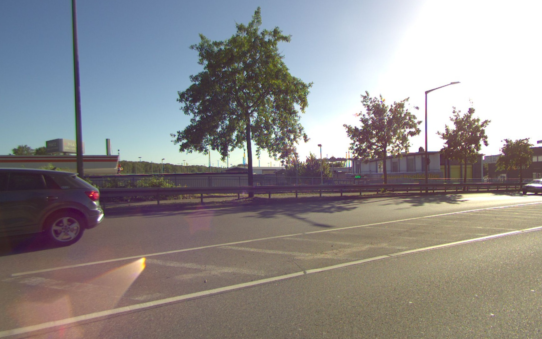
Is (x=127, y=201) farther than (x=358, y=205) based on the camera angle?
No

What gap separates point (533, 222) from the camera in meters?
10.3

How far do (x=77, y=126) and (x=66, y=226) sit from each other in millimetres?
5760

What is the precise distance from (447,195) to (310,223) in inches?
672

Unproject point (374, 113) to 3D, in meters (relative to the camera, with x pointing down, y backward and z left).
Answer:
(-4.42, -25.12, -8.47)

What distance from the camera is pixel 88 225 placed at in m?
6.27

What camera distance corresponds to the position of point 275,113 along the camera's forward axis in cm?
1820

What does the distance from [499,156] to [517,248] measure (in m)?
37.7

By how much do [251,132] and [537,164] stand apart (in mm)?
65478

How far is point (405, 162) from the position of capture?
161 feet

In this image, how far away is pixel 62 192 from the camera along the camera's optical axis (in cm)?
609

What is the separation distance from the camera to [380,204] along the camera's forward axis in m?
15.0

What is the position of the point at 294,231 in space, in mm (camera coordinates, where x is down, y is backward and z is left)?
(1542, -7832, -615)

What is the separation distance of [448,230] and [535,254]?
2470 mm

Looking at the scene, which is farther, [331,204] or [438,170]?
[438,170]

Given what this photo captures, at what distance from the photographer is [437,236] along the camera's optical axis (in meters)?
7.80

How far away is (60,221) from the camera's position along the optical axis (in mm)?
5978

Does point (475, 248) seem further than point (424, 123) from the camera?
No

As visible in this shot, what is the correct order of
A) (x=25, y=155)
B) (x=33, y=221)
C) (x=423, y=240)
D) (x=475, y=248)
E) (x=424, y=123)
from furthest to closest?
(x=424, y=123) → (x=25, y=155) → (x=423, y=240) → (x=475, y=248) → (x=33, y=221)

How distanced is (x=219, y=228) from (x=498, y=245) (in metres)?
6.56

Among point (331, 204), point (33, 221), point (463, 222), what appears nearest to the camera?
point (33, 221)

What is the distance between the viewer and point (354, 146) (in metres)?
25.0

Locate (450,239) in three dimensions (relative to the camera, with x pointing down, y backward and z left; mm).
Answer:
(1635, -7376, -4346)
